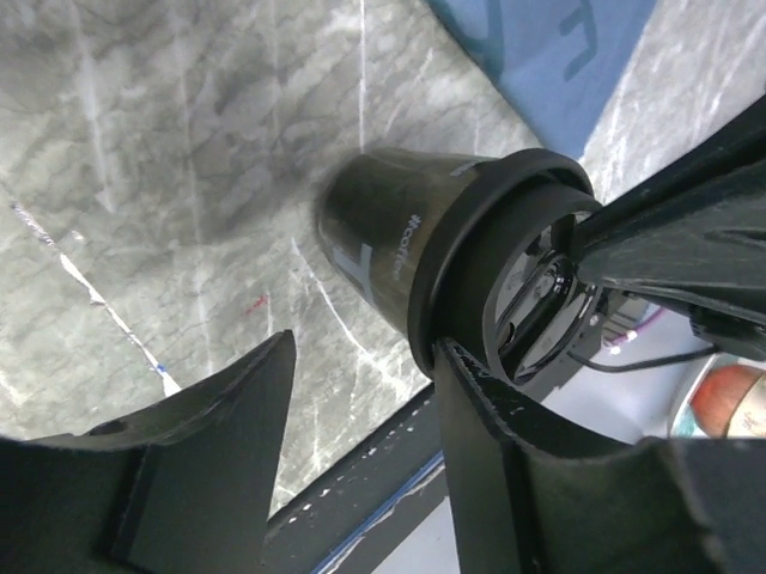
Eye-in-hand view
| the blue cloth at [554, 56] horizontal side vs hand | right |
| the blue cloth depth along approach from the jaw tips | 17.9 centimeters |
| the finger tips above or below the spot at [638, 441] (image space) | above |
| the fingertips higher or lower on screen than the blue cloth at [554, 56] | lower |
